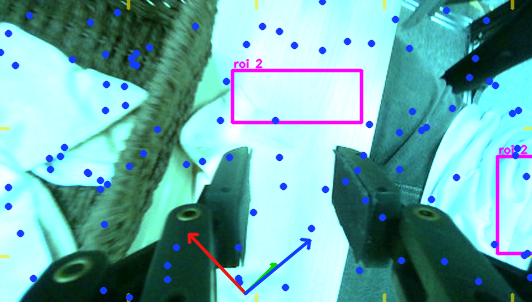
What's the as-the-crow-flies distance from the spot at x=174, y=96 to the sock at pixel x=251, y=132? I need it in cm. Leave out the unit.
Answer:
11.2
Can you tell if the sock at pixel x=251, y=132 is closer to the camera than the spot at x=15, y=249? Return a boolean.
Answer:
false
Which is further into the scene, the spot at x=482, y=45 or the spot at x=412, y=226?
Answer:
spot at x=482, y=45
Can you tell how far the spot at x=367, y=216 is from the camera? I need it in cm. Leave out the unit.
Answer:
7.3
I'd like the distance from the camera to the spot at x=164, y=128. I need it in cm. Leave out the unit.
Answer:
13.3
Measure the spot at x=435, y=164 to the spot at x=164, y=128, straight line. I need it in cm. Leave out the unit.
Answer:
33.7
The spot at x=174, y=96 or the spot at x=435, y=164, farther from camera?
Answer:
spot at x=435, y=164
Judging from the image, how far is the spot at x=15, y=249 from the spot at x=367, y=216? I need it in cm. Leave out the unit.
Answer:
20.5
